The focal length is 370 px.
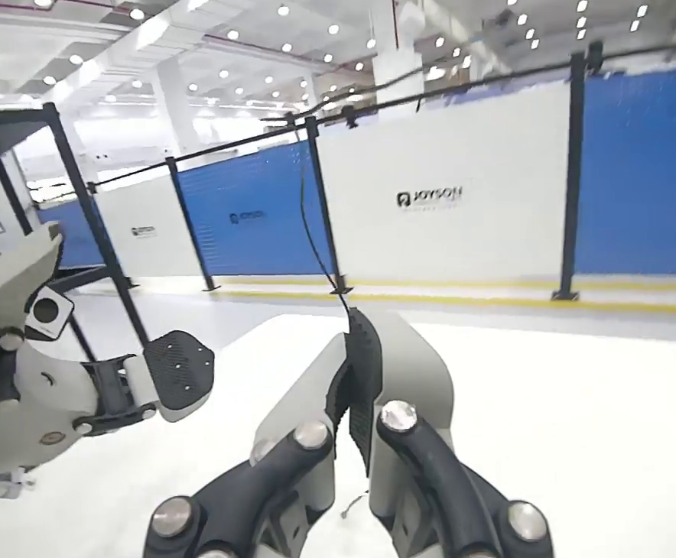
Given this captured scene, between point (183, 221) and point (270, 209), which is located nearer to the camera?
point (270, 209)

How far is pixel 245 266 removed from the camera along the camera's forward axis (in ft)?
9.861

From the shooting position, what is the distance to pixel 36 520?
0.331m

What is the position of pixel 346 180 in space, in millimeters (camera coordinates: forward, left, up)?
(2441, -43, 598)

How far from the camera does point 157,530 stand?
62 millimetres

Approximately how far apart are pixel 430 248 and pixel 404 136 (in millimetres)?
693

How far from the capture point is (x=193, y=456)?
378mm

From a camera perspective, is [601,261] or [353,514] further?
[601,261]

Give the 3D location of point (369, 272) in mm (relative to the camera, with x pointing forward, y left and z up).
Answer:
(2567, -205, -1)

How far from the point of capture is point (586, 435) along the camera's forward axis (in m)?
0.306

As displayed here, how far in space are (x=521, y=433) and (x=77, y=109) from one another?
6221mm

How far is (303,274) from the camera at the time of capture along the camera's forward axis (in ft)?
9.164

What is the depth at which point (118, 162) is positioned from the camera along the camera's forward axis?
497.8cm

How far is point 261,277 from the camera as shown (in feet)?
9.748

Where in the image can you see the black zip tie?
[306, 225]

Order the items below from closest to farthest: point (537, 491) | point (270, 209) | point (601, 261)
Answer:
point (537, 491) < point (601, 261) < point (270, 209)

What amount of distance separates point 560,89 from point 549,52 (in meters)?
5.201

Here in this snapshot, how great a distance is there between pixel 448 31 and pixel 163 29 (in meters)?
3.727
